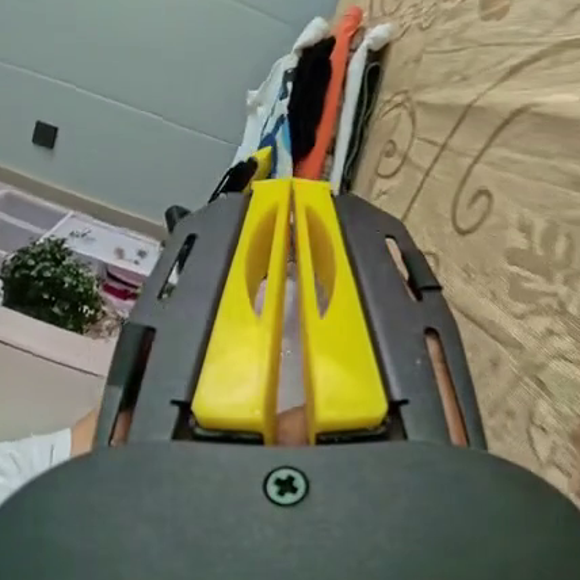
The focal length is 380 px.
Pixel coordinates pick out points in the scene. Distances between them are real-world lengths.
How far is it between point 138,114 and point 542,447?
2108 millimetres

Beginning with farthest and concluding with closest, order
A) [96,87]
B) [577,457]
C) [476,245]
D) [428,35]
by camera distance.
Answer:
1. [96,87]
2. [428,35]
3. [476,245]
4. [577,457]

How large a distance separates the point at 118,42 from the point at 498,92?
76.81 inches

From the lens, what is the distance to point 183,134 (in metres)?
1.884

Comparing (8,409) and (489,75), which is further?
(8,409)

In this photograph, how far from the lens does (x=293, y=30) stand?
170.3cm

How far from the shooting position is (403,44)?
24.89 inches

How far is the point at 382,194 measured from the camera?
614mm

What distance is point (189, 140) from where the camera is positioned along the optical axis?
1.906 m

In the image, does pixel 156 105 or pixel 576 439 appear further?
pixel 156 105

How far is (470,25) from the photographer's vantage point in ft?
1.466

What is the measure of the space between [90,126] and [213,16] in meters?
0.896

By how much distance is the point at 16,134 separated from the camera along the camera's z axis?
1.688 metres

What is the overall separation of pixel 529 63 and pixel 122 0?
6.614ft

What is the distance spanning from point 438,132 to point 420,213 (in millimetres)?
127

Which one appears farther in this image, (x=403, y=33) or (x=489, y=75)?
(x=403, y=33)

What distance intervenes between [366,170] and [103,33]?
1.776 meters

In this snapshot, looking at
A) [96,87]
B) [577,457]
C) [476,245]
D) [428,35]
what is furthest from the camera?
[96,87]

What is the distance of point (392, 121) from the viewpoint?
2.061ft

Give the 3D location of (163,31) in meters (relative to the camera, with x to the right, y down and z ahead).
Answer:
(-0.680, -1.300, 1.593)

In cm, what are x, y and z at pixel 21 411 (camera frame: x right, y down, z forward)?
(-159.5, 80.9, 194.7)

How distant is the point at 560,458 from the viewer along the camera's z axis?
10.08 inches

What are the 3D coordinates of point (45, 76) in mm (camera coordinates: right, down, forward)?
(-1345, -1069, 1572)
